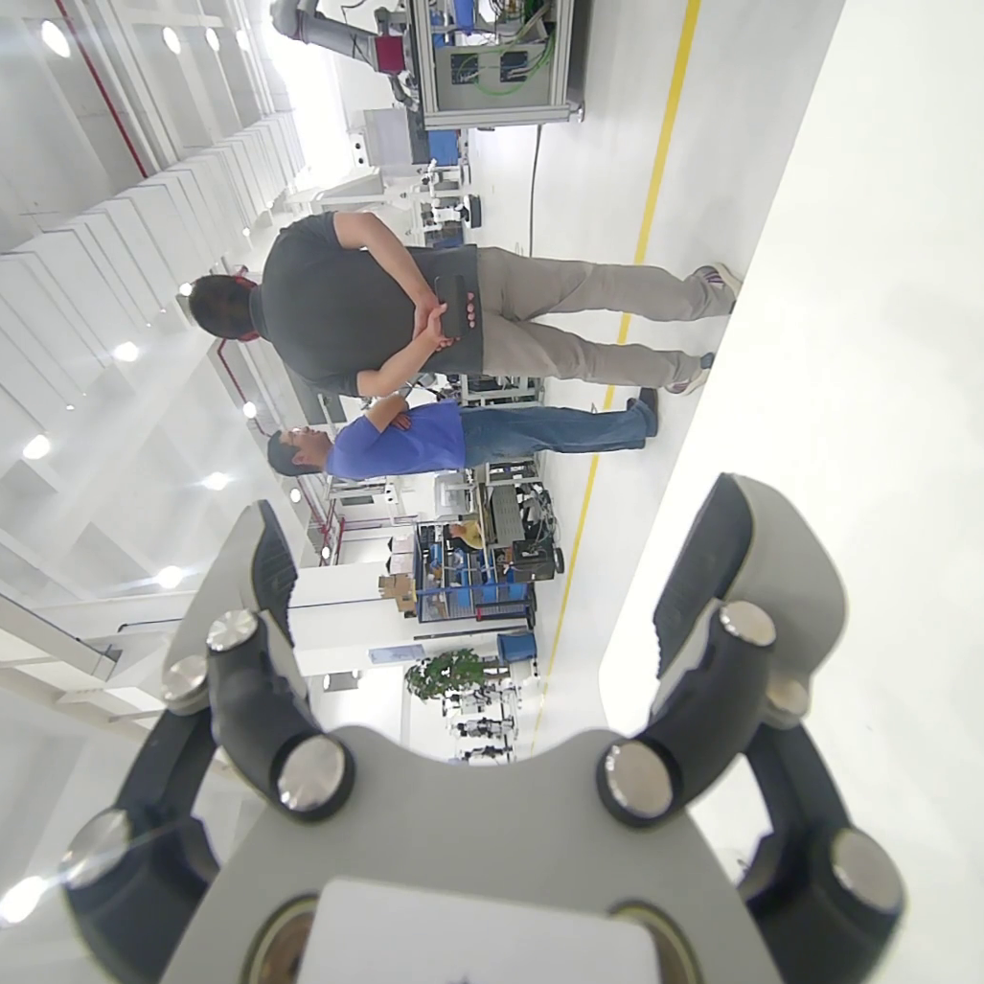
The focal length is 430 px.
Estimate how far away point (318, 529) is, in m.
6.365
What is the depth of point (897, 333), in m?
0.262
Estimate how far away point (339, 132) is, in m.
4.576
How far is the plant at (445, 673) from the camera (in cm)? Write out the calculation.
Actual size ≈ 113.6 cm
Edges: (406, 686), (483, 661)
Apparent size = √((483 − 406)² + (686 − 661)²) = 81 px
Distance = focal length × actual size ÷ apparent size = 430 × 113.6 ÷ 81 = 603.1 cm
